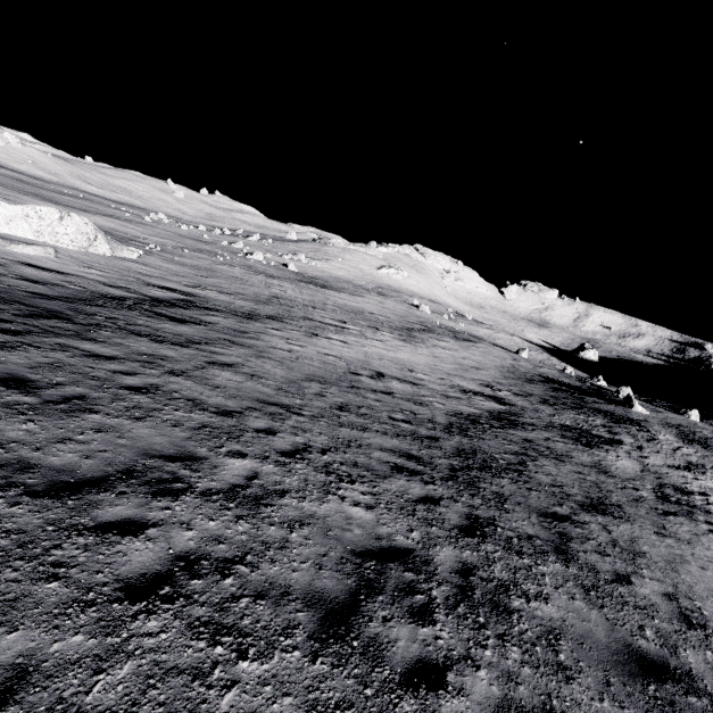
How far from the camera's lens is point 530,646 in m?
5.00

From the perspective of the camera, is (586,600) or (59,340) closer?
(586,600)

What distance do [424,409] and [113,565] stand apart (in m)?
12.0

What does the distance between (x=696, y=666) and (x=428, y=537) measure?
440cm

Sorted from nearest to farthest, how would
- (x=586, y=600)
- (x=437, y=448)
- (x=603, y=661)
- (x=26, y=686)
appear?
(x=26, y=686)
(x=603, y=661)
(x=586, y=600)
(x=437, y=448)

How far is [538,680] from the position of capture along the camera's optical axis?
450 centimetres

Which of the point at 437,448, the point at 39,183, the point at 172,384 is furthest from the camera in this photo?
the point at 39,183

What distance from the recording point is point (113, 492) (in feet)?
17.2

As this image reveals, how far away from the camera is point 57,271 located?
17482 millimetres

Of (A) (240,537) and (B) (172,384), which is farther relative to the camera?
(B) (172,384)

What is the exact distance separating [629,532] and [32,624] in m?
12.4

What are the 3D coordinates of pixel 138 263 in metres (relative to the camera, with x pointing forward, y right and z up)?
(26.78, -15.98, 6.81)

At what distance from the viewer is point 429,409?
589 inches

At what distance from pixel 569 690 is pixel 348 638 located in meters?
2.89

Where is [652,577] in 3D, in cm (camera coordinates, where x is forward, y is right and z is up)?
(786, 645, -482)

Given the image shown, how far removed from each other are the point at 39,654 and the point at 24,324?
33.9 ft

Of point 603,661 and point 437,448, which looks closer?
point 603,661

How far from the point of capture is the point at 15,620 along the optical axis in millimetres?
3345

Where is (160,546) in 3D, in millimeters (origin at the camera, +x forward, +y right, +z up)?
(4656, -2506, -2437)

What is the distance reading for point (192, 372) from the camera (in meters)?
10.9

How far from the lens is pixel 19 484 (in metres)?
4.89

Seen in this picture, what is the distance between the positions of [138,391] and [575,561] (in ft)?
34.2

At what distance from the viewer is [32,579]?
12.3ft
